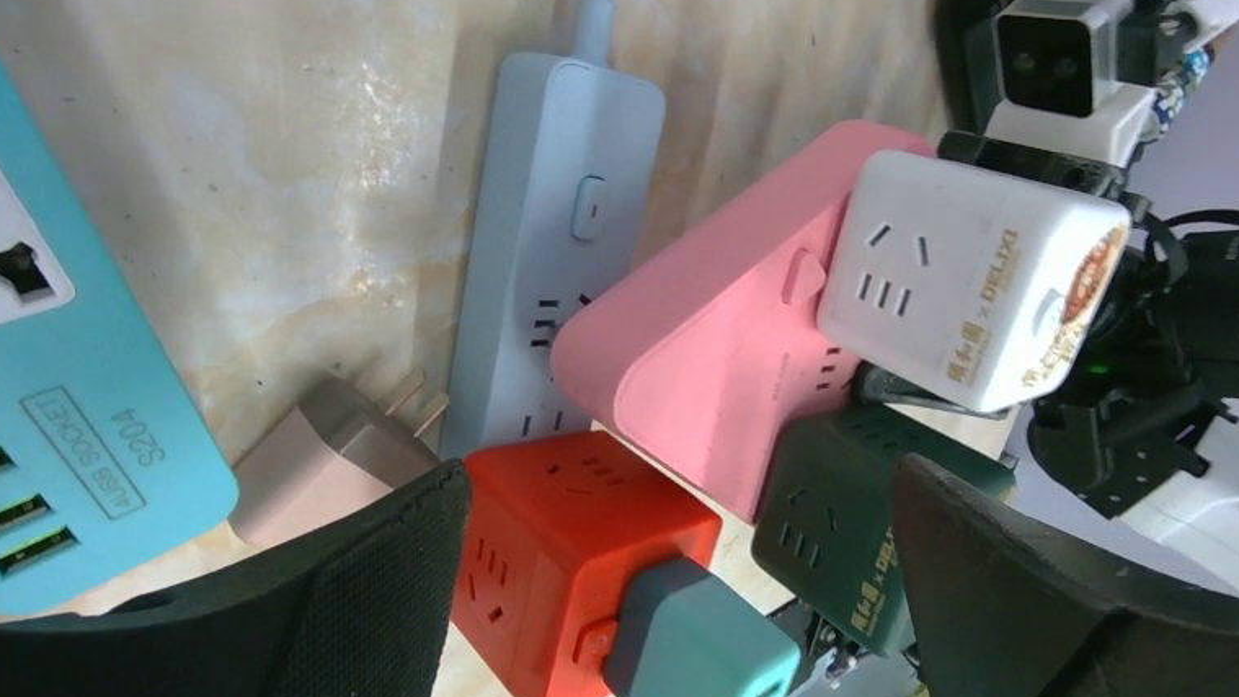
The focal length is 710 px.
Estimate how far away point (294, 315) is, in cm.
18.7
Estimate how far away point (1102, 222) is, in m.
0.175
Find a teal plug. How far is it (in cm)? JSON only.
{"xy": [704, 661], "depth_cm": 17.9}
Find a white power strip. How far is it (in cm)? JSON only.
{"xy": [578, 111], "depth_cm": 18.9}
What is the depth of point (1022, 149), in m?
0.278
